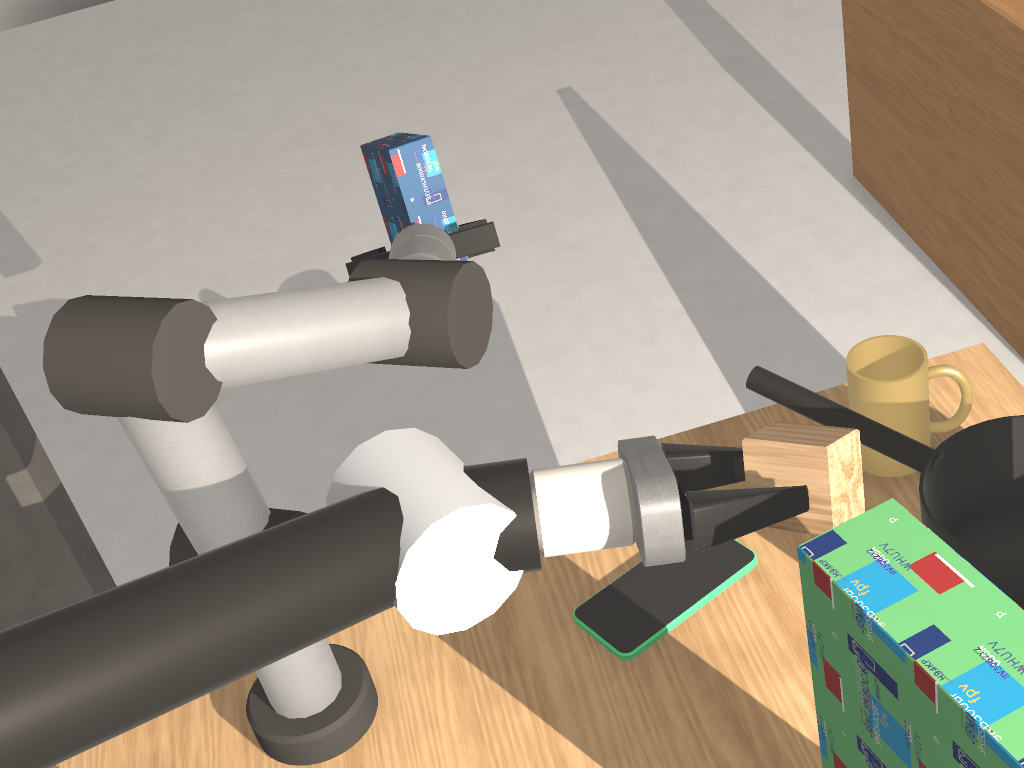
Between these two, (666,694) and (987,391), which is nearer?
(666,694)

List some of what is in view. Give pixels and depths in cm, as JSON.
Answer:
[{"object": "mug", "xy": [899, 395], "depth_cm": 116.3}]

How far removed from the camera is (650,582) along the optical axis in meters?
1.165

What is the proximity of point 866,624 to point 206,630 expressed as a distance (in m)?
0.345

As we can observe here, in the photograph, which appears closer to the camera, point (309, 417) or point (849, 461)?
point (849, 461)

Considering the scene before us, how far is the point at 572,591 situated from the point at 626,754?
0.181 metres

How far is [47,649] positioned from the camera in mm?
673

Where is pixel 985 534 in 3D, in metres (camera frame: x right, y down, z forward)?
(0.390, 0.124, 1.136)

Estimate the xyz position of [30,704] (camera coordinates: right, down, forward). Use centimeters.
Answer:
(-22.8, 15.2, 65.4)

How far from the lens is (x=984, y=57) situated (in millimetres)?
2214

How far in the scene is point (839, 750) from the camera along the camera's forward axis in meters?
0.834

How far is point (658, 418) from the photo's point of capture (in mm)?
2488

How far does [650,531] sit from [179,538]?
1.226ft

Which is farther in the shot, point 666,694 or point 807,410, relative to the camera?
point 807,410

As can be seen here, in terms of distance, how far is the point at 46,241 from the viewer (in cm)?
357.9

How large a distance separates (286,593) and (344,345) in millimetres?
240

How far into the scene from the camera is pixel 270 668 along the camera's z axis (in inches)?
41.58

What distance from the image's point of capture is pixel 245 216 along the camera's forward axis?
3.458 m
